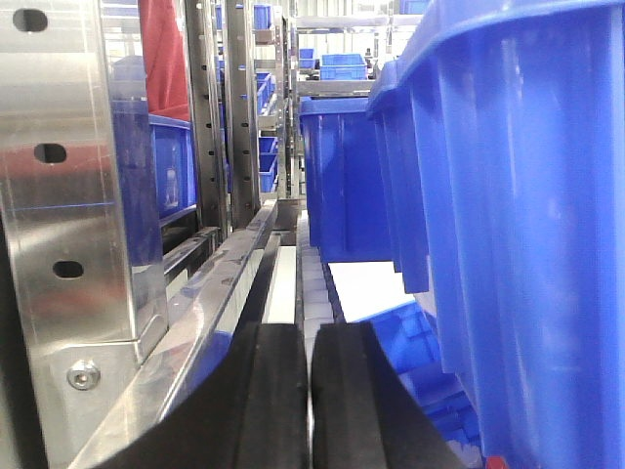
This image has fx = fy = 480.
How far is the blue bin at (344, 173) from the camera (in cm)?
54.1
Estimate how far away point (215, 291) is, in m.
0.372
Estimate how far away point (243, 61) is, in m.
0.888
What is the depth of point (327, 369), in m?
0.091
